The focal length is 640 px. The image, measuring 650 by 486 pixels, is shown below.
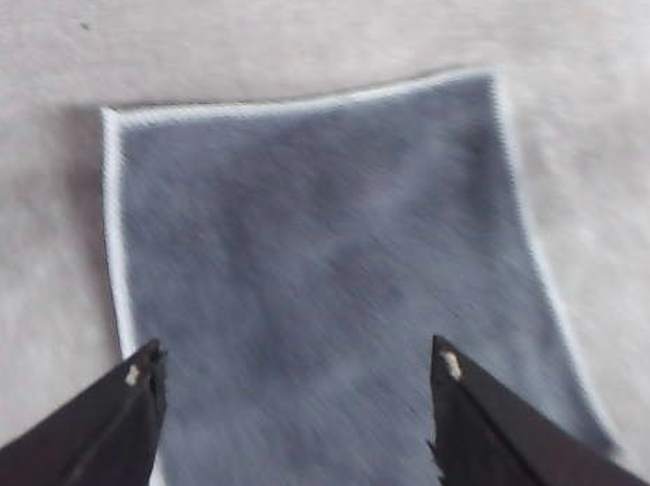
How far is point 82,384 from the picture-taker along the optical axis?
241 mm

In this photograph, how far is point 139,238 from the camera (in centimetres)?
26.3

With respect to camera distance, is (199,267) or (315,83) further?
(315,83)

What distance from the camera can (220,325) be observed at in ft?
0.893

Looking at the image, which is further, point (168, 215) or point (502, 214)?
point (502, 214)

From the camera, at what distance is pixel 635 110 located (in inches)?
18.16

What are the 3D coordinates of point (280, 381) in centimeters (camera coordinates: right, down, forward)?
(-1.9, 6.0, 28.0)

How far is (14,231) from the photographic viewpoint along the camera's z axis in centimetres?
24.0

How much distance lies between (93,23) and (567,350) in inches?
11.89

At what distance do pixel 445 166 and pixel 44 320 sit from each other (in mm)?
221

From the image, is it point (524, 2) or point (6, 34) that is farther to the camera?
point (524, 2)

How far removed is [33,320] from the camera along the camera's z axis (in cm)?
23.7

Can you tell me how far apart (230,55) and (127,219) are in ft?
0.321

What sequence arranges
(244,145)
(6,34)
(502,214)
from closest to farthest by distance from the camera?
(6,34), (244,145), (502,214)

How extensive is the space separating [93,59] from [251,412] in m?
0.165

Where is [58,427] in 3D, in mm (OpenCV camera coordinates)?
(-37, 26, 90)

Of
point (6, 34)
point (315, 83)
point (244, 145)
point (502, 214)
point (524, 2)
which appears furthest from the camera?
point (524, 2)

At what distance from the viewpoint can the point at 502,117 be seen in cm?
39.0

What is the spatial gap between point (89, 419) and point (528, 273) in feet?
1.037

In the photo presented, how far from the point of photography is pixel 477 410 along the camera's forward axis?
99mm

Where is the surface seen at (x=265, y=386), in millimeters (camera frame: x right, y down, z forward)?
(-26, 61, 276)

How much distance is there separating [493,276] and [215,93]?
7.05 inches

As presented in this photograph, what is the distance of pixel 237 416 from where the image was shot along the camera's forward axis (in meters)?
0.267
